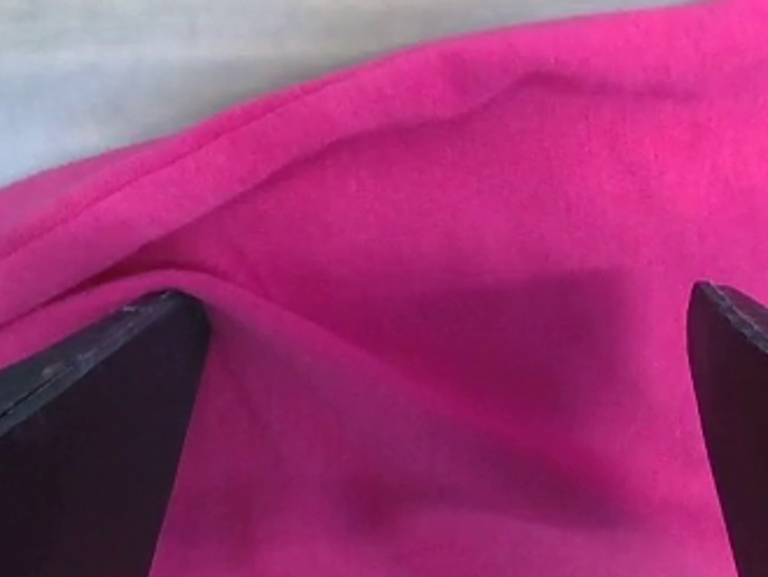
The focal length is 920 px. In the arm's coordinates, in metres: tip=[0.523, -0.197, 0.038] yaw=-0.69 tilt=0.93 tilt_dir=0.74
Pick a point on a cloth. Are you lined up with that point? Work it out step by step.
Cloth: at (444, 529)
Spot straight below the gripper: (436, 299)
Error right in the image ~ 0.002 m
Error up in the image ~ -0.041 m
Image right, in the arm's axes = (cos(yaw), sin(yaw)) = (cos(-0.69), sin(-0.69)) = (0.771, -0.637)
Image up, in the arm's axes = (-sin(yaw), cos(yaw)) = (0.637, 0.771)
Move = error right * image right + error up * image up = 0.002 * (0.771, -0.637) + (-0.041) * (0.637, 0.771) = (-0.025, -0.033) m
Goal = tip + move = (0.523, -0.197) + (-0.025, -0.033) = (0.498, -0.230) m
Distance to move = sqrt((-0.025)**2 + (-0.033)**2) = 0.041 m
Lined up (within 0.02 m)? 0.041 >= 0.02, so no
